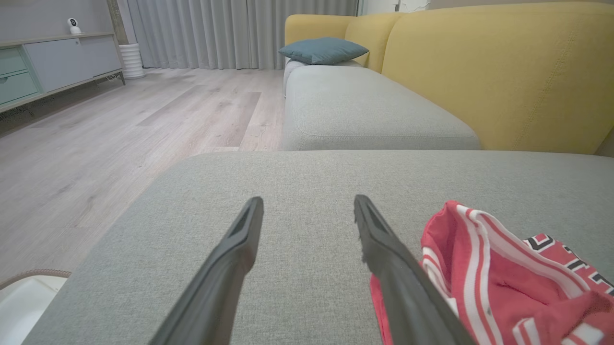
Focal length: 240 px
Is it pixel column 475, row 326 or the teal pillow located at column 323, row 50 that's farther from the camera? Looking at pixel column 475, row 326 and the teal pillow located at column 323, row 50, the one further back is the teal pillow located at column 323, row 50.
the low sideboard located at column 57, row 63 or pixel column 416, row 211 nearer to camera Weighing the low sideboard located at column 57, row 63 against pixel column 416, row 211 for camera distance, the nearer is pixel column 416, row 211.
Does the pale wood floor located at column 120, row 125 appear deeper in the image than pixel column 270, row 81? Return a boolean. false
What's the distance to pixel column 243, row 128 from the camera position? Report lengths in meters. Along the camera's viewing axis, pixel column 243, row 128 is 1.501 meters out.
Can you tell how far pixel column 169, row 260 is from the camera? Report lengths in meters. The estimated depth of pixel column 169, row 260 from the camera is 0.240 meters.
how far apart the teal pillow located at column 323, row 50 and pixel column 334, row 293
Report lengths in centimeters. A straight line from the teal pillow located at column 323, row 50 to pixel column 334, row 293 would be 164.6 centimeters long.
